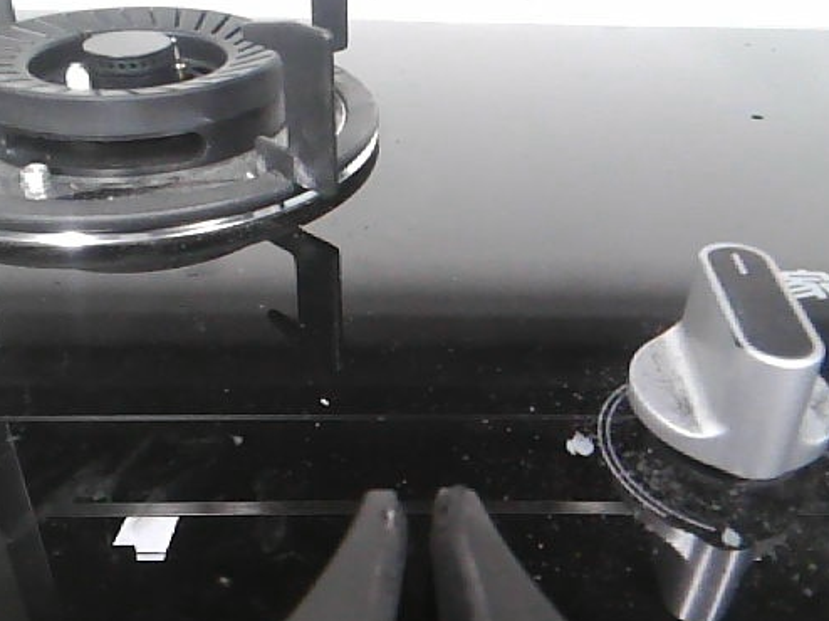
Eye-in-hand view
- Give the sideways, vertical and forward/back distances from the fingertips to the knob near column 739, row 368.
- Right: 60 millimetres / up: 8 millimetres / forward: 43 millimetres.
